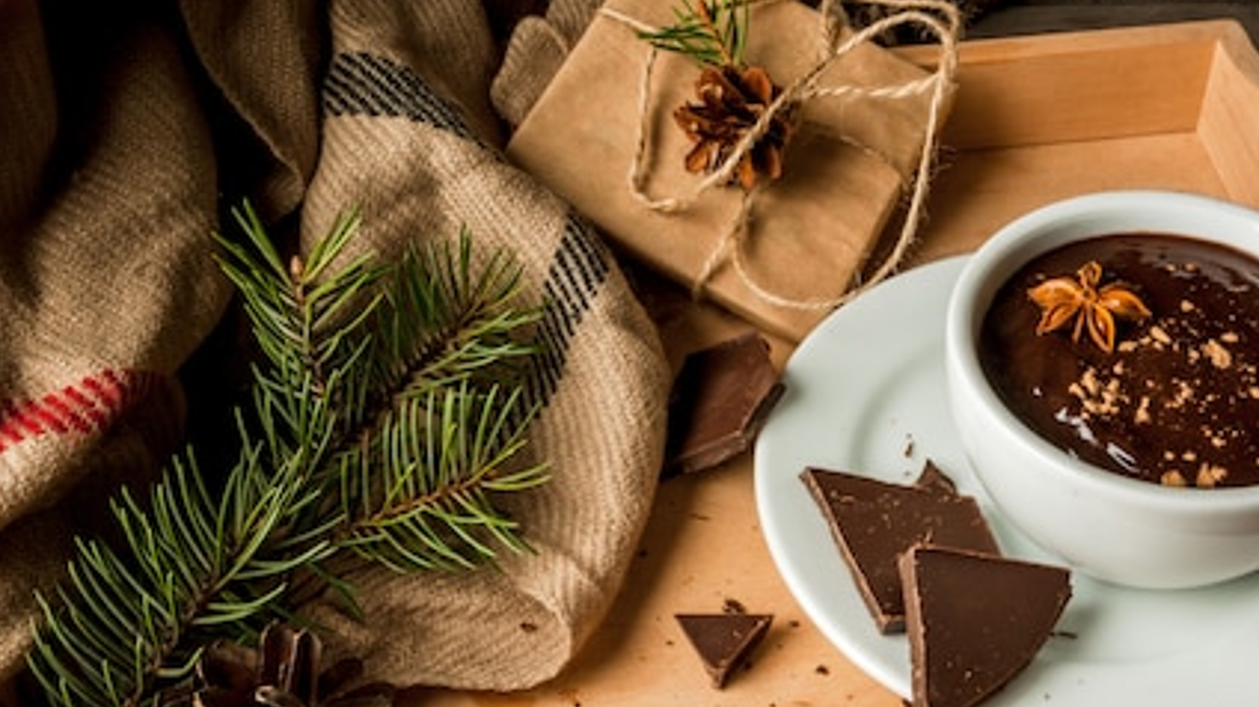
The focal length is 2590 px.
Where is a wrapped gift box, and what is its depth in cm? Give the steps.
Pixel: (711, 227)
Opposite edges: (559, 72), (889, 218)
Apparent size = √((889 − 559)² + (218 − 72)²) = 361 px
Actual size ≈ 9.5 cm
Distance from the camera = focal length × actual size / apparent size = 2590 × 9.5 / 361 = 68.2 cm
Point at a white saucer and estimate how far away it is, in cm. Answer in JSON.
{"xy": [1100, 625], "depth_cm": 60.4}
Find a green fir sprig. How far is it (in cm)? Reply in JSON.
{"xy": [295, 488], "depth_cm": 58.7}
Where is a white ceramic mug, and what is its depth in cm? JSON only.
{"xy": [1207, 518], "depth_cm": 56.9}
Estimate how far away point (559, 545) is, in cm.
61.6
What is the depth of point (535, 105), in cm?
69.0
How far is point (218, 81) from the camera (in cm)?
65.4
